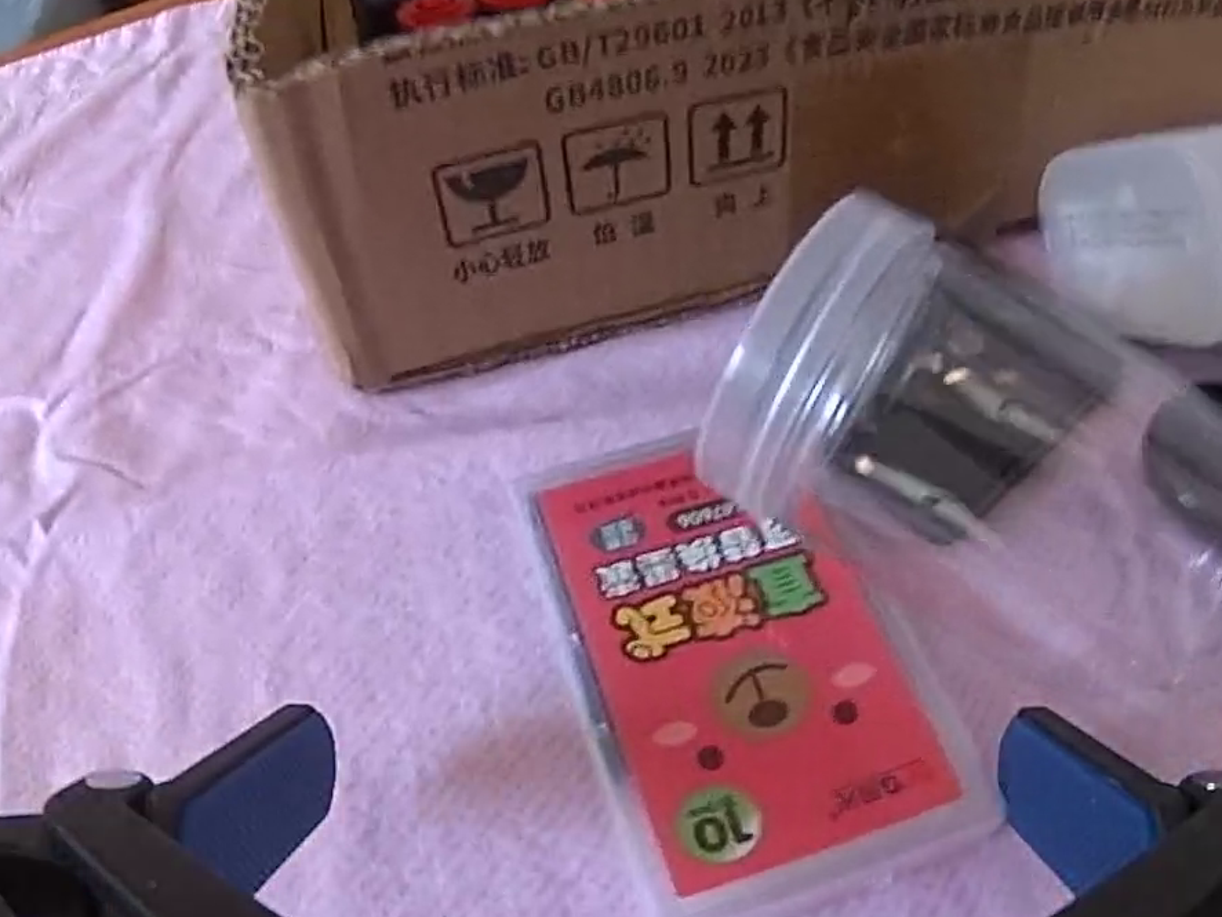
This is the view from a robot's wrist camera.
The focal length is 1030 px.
Which border of the frame, right or left, lies furthest from the white bottle at [1196, 233]?
=> left
Someone told to hand over the left one of the red card pack and the white bottle at [1196, 233], as seen in this photo, gives the red card pack. Was that wrong?
=> no
Taking the top-left corner as the origin, which would have the maximum y pixel coordinate, the red card pack or the white bottle at [1196, 233]?
=> the red card pack
